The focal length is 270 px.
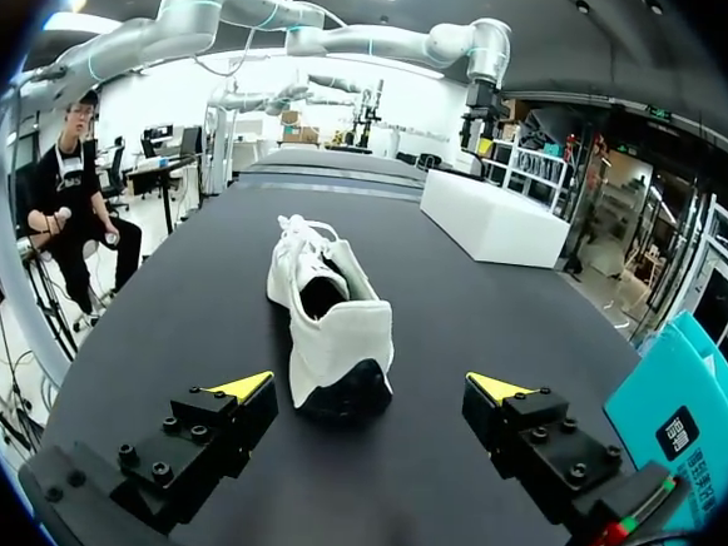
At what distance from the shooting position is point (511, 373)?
0.906 feet

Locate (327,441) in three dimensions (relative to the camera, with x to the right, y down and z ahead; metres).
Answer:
(-0.031, 0.140, 0.186)

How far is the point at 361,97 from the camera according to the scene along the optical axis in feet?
4.739

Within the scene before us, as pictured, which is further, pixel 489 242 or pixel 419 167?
pixel 419 167

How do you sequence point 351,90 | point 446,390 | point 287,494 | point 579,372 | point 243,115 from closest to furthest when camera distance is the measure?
point 287,494
point 446,390
point 579,372
point 351,90
point 243,115

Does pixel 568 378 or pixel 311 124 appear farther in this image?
pixel 311 124

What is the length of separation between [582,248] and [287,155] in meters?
4.165

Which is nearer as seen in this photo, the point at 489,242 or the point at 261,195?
the point at 489,242

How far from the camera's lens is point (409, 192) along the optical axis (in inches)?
50.96

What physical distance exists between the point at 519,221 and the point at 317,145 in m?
4.062

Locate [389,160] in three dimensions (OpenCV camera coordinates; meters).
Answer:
(0.231, -1.062, 2.324)

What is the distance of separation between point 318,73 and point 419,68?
144.21 inches

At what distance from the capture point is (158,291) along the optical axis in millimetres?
305

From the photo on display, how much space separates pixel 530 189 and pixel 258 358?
4636 mm

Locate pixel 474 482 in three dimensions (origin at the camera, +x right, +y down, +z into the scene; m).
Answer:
(0.093, 0.179, 0.157)

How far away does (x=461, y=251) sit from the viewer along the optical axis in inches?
23.40

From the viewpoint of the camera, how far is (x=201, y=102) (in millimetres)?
3286

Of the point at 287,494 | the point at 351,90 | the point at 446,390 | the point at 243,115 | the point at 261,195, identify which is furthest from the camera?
the point at 243,115

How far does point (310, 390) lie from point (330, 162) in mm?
1709

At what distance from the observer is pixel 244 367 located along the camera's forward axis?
23.7cm

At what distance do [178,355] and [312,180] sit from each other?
111.6cm

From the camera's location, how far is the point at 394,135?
3634 millimetres

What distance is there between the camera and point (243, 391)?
0.089 metres
